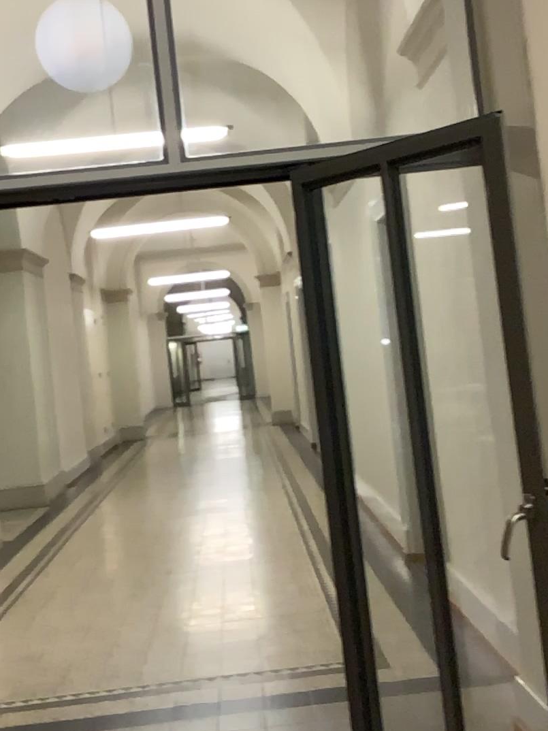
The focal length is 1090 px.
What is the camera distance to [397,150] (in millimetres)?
3130

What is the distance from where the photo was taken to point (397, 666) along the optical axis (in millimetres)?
4676

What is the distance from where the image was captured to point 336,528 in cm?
360

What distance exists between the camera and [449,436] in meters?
4.18

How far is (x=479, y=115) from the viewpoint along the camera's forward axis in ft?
9.88

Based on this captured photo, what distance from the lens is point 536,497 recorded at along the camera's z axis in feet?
9.48

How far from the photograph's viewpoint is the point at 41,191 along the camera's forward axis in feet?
11.9

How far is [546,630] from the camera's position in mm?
2974

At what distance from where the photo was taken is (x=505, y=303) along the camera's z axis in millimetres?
2925
